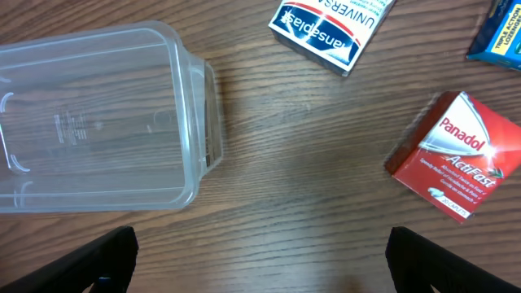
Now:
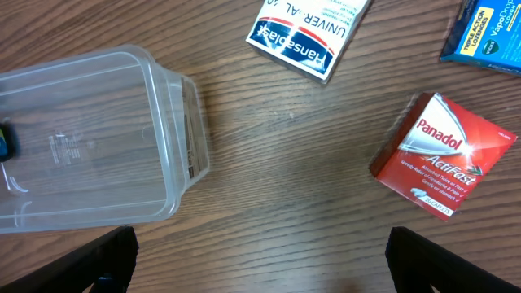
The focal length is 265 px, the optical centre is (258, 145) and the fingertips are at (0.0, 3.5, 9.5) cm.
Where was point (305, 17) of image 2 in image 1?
[332, 5]
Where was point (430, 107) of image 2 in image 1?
[454, 105]
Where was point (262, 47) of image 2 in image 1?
[285, 34]
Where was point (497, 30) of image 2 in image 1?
out of view
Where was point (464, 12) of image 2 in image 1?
[497, 9]
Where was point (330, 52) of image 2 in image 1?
[357, 43]
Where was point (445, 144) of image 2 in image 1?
[467, 144]
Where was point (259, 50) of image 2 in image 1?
[280, 36]
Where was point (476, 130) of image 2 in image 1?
[500, 132]
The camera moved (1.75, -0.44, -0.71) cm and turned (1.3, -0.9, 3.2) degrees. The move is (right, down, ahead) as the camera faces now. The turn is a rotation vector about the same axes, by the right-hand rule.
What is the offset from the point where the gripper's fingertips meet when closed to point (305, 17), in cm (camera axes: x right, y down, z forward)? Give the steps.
Match in image 1: (332, 5)
Lens distortion: small
Without the rotation = (332, 5) rotated by (-1.3, 0.9, -3.2) degrees = (328, 8)
Disparity in x = 328 - 305 = 23 px
Pixels from centre = 328 - 258 = 70 px
Depth = (focal length * move right - pixels from centre * move ahead) / disparity = (265 * 1.75 - 70 * (-0.71)) / 23 = (463.75 - (-49.7)) / 23 = 513.45 / 23 = 22.3 cm
Right of the camera = (x - centre x) * depth / focal length = (305 - 258) * 22.3 / 265 = 4.0 cm
Down from the camera = (y - centre y) * depth / focal length = (17 - 145) * 22.3 / 265 = -10.8 cm
From the fingertips = (right, down, depth) - fingertips = (4.0, -10.8, 22.3) - (0.0, 3.5, 9.5) = (4.0, -14.3, 12.8) cm
Between the fingers? no
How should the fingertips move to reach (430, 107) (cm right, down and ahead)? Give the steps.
Match in image 1: (454, 105)
Lens distortion: small
Without the rotation = (454, 105) rotated by (-1.3, 0.9, -3.2) degrees = (457, 100)
Disparity in x = 457 - 430 = 27 px
Pixels from centre = 457 - 258 = 199 px
Depth = (focal length * move right - pixels from centre * move ahead) / disparity = (265 * 1.75 - 199 * (-0.71)) / 27 = (463.75 - (-141.29)) / 27 = 605.04 / 27 = 22.4 cm
Right of the camera: about 14.7 cm
Down from the camera: about -3.3 cm
From the fingertips = (right, down, depth) - fingertips = (14.7, -3.3, 22.4) - (0.0, 3.5, 9.5) = (14.7, -6.8, 12.9) cm
Between the fingers? no
